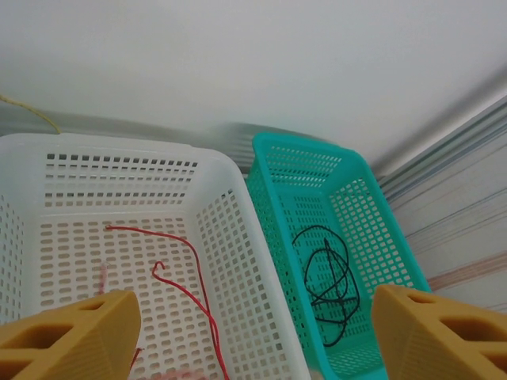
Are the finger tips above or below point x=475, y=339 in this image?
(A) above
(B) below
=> (A) above
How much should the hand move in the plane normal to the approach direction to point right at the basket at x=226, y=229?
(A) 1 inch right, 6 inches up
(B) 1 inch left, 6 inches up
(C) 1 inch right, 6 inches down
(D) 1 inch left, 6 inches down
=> (D) 1 inch left, 6 inches down
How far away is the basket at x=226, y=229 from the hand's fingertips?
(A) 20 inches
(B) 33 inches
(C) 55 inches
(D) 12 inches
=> (D) 12 inches
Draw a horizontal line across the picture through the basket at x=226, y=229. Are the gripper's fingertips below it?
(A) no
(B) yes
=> (B) yes
